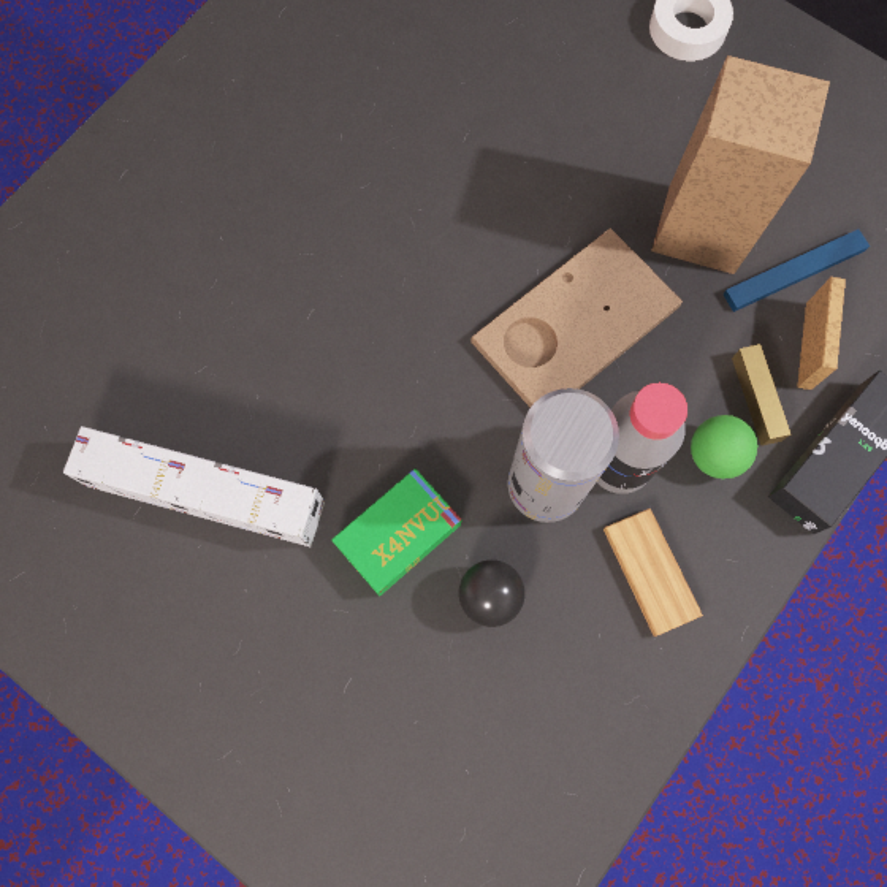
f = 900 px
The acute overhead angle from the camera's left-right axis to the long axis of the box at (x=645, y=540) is 67 deg.
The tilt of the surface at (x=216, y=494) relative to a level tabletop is 0 deg.
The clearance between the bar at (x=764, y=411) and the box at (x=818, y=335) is 2 cm.
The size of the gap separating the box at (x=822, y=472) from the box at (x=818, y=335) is 2 cm.
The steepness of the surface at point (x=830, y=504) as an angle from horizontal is 0 deg.
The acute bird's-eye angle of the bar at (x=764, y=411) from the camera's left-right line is 77 deg.
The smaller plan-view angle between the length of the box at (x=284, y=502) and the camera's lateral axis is 15 deg.
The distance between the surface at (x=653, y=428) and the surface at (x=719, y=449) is 10 cm.
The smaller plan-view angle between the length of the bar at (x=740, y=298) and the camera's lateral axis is 26 deg.
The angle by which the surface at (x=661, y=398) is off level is 0 deg.
